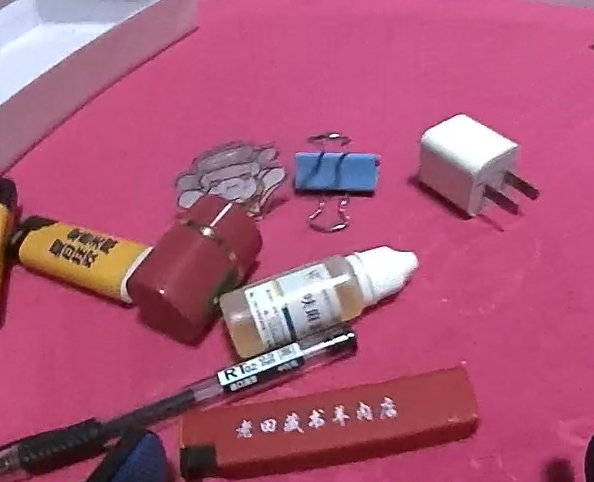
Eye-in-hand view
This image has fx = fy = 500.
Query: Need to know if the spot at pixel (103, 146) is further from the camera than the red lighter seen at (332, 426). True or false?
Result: True.
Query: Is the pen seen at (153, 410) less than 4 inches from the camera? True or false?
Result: False.
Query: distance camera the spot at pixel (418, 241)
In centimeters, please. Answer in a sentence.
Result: Measured from the camera, the spot at pixel (418, 241) is 17.8 centimeters away.
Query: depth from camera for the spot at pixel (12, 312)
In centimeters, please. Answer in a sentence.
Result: Along the camera's viewing axis, the spot at pixel (12, 312) is 18.4 centimeters out.
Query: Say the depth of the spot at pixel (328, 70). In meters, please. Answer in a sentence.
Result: The camera sees the spot at pixel (328, 70) at a depth of 0.281 meters.
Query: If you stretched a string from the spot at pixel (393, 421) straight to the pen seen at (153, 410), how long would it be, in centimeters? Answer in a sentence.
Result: The real-world distance between the spot at pixel (393, 421) and the pen seen at (153, 410) is approximately 7.1 centimeters.
